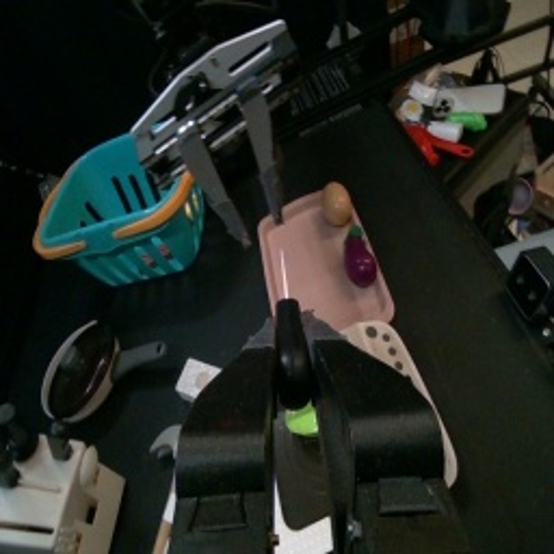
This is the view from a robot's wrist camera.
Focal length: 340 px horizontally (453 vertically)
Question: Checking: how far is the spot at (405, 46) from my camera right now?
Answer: About 109.6 cm from the camera.

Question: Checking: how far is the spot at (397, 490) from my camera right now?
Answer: About 7.1 cm from the camera.

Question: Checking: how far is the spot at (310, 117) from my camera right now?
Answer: About 65.7 cm from the camera.

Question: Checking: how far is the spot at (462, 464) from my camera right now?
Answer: About 31.9 cm from the camera.

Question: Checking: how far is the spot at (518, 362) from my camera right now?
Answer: About 34.7 cm from the camera.

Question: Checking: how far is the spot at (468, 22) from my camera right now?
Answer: About 62.6 cm from the camera.

